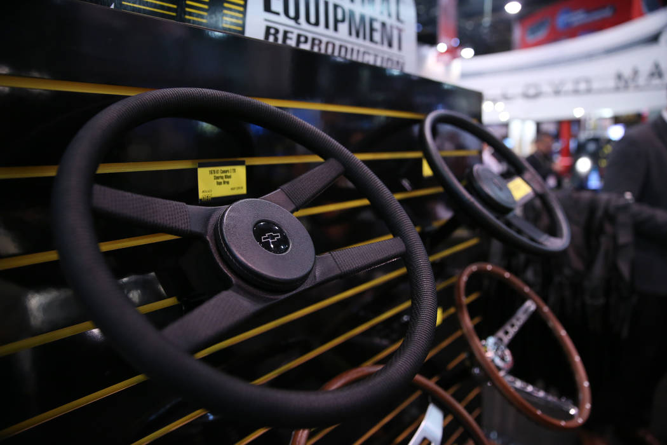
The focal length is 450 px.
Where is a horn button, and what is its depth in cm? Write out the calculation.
Location: (265, 244)
Edge pixels: (223, 213), (307, 274)
Size in pixels = sqrt((307 - 223)**2 + (274 - 213)**2) = 104 px
Real size ~ 10.1 cm
Depth = focal length * real size / size in pixels = 450 * 10.1 / 104 = 43.7 cm
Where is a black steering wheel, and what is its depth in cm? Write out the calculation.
Location: (234, 259)
Edge pixels: (60, 165), (420, 363)
Size in pixels = sqrt((420 - 60)**2 + (363 - 165)**2) = 411 px
Real size ~ 35.6 cm
Depth = focal length * real size / size in pixels = 450 * 35.6 / 411 = 39.0 cm
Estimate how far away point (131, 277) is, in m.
0.540
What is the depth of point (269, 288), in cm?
41.3
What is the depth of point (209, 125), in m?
0.590
